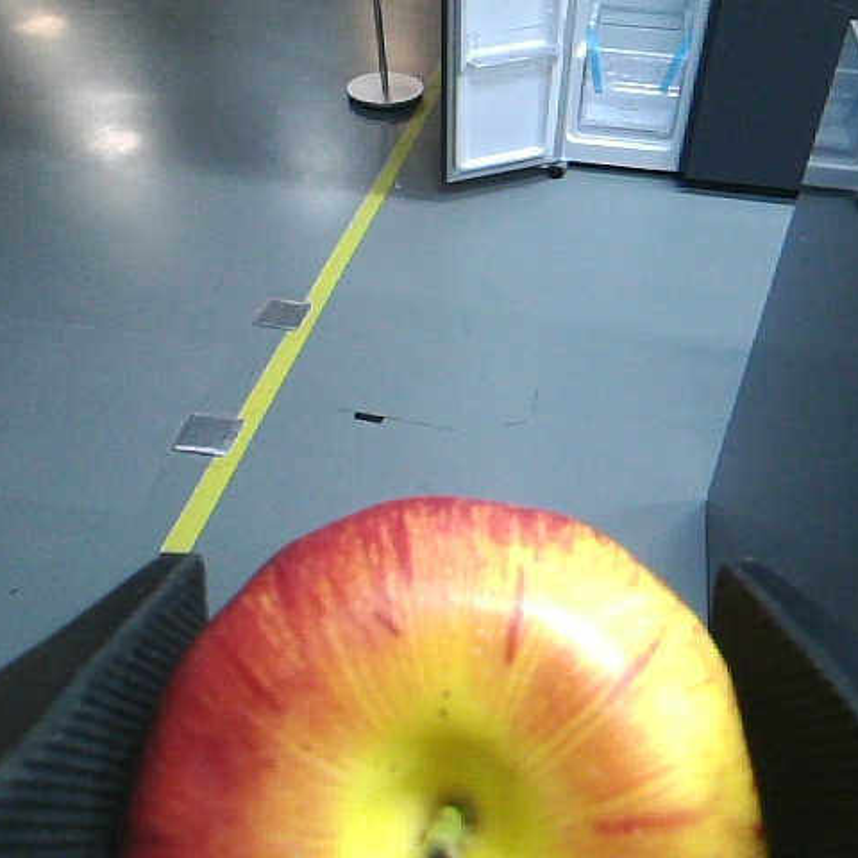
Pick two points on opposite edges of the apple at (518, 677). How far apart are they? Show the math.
True size ≈ 5.9 cm
Edge pixels: (176, 677), (728, 677)
Size in pixels = 728 - 176 = 552 px
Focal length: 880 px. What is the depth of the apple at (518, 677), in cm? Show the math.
Distance from the camera = focal length · true size / size in pixels = 880 · 5.9 / 552 = 9.4 cm
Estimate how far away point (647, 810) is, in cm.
8.4
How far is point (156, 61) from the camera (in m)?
3.400
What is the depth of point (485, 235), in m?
2.472
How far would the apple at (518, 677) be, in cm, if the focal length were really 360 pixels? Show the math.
Distance from the camera = focal length · true size / size in pixels = 360 · 5.9 / 552 = 3.8 cm
